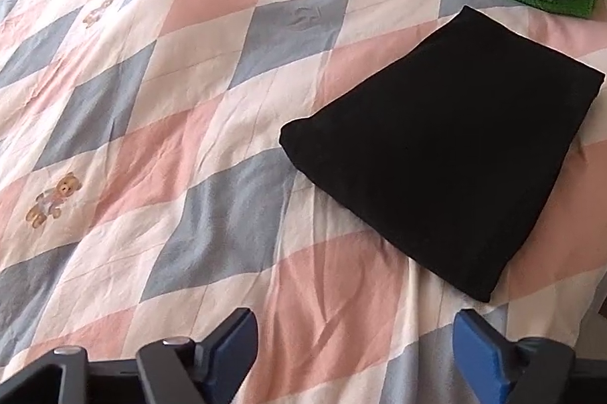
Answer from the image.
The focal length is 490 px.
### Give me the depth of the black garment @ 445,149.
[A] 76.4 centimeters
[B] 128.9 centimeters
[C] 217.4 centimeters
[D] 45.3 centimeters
D

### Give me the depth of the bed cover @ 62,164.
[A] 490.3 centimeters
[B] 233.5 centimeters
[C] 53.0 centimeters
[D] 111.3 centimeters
C

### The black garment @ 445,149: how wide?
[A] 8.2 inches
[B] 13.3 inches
A

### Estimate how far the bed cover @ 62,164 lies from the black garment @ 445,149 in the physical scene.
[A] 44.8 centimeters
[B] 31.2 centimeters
A

